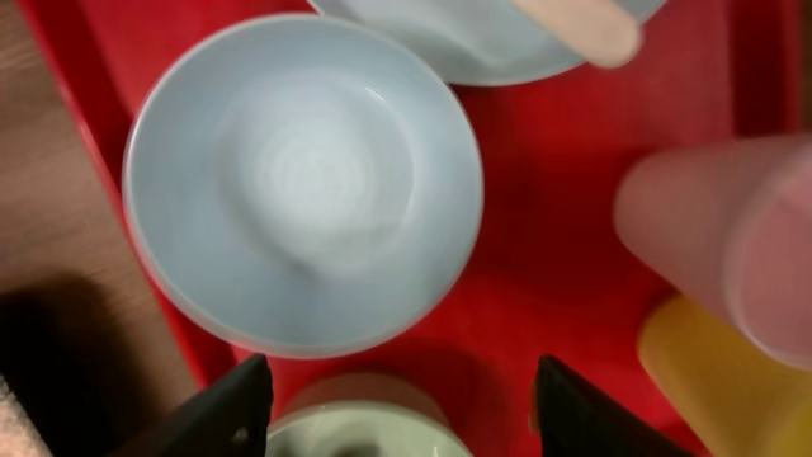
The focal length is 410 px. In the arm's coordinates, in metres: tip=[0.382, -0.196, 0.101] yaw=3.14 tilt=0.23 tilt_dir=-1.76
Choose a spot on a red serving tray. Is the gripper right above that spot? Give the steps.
Red serving tray: pixel (553, 293)
Where the gripper would land: (396, 260)
Error right in the image ≈ 0.080 m
Error up in the image ≈ -0.024 m
Image right, in the arm's axes = (cos(yaw), sin(yaw)) = (cos(3.14), sin(3.14)) = (-1.000, 0.002)
Image up, in the arm's axes = (-sin(yaw), cos(yaw)) = (-0.002, -1.000)
Move = error right * image right + error up * image up = 0.080 * (-1.000, 0.002) + (-0.024) * (-0.002, -1.000) = (-0.080, 0.024) m
Goal = tip + move = (0.382, -0.196) + (-0.080, 0.024) = (0.302, -0.172) m
Length of the move = sqrt((-0.080)^2 + 0.024^2) = 0.084 m
Lined up (within 0.02 m)? 0.084 >= 0.02, so no
